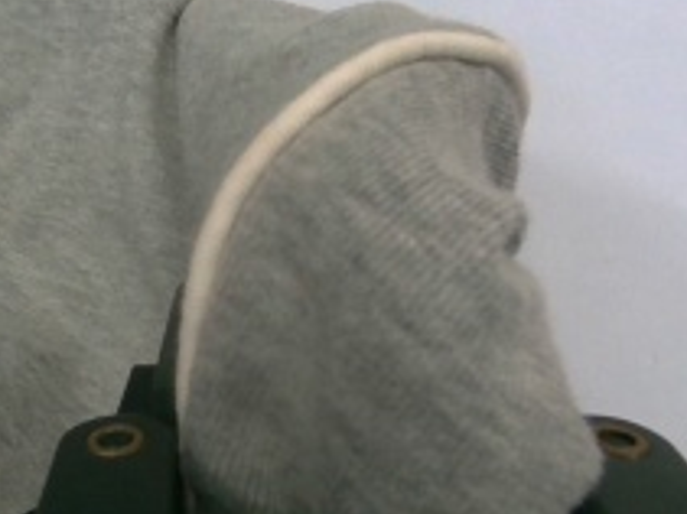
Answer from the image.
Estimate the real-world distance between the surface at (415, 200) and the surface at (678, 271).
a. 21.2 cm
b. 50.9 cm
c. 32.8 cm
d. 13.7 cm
d.
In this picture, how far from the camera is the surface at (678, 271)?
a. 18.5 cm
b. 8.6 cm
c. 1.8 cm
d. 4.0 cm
a.
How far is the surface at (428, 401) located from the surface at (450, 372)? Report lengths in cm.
0.3 cm
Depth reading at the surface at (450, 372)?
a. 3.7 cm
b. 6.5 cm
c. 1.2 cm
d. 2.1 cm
b.
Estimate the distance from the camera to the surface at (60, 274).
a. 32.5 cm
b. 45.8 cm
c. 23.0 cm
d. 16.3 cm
d.
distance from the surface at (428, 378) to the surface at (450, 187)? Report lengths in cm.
1.9 cm
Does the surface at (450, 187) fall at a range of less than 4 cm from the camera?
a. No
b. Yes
a.
